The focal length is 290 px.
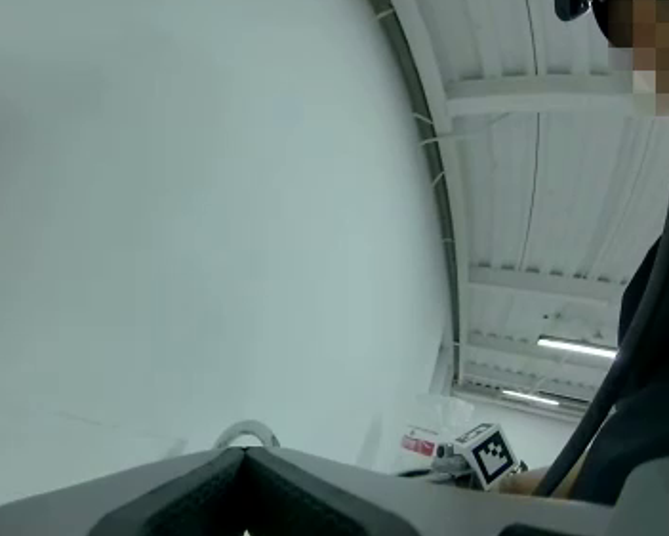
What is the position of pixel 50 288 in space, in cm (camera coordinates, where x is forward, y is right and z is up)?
(23.9, -33.6, -1.4)

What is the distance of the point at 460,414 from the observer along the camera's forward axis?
3.947ft

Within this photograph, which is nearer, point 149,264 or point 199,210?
point 149,264

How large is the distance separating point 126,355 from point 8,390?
17.1 centimetres

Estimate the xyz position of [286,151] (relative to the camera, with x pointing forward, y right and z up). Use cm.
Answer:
(65.7, -10.0, 27.2)

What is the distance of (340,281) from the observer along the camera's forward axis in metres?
0.904

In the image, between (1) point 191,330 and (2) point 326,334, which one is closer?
(1) point 191,330

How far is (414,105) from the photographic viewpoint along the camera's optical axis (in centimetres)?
168.9

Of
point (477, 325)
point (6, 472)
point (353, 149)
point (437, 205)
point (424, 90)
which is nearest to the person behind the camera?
point (6, 472)

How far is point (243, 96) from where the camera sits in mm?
533

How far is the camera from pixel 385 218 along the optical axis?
1251 mm

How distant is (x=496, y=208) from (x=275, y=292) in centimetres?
225.4

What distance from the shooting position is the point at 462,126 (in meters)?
1.621

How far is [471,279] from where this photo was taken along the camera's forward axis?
3187 millimetres

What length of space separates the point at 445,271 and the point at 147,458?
9.349 ft

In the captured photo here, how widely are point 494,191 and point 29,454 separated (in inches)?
105.25

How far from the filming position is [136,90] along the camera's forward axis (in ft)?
1.106

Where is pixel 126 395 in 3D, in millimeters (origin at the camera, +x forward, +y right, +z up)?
(324, -299, -188)

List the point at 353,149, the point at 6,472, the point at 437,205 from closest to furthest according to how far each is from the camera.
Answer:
the point at 6,472 → the point at 353,149 → the point at 437,205

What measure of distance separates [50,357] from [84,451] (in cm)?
15.7

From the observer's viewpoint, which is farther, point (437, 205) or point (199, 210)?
point (437, 205)

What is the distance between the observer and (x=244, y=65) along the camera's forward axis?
53.6cm

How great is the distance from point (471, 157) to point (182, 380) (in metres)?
2.218
